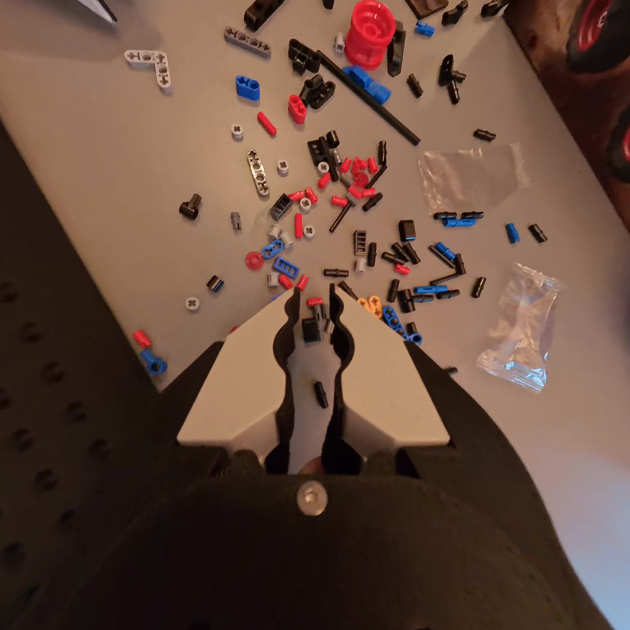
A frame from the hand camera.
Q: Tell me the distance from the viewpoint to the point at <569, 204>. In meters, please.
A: 0.220
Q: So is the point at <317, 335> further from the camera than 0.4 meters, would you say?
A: no
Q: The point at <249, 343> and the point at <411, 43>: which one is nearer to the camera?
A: point at <249, 343>
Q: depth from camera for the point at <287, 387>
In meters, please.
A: 0.077
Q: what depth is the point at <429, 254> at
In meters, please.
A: 0.191
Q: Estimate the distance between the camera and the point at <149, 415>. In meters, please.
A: 0.068
